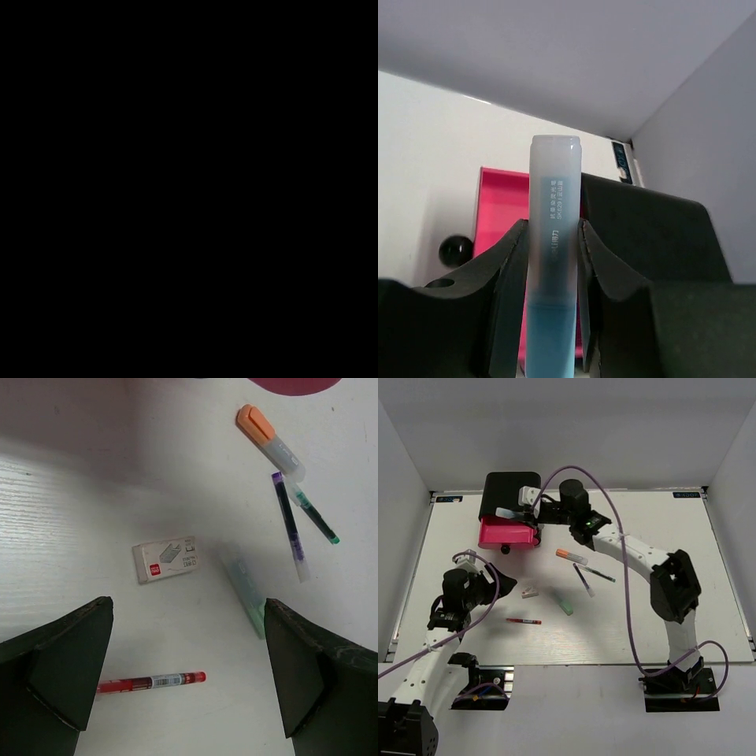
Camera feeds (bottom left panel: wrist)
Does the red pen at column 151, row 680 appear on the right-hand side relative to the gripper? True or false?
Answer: False
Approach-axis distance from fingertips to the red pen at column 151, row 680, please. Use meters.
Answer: 0.008 meters forward.
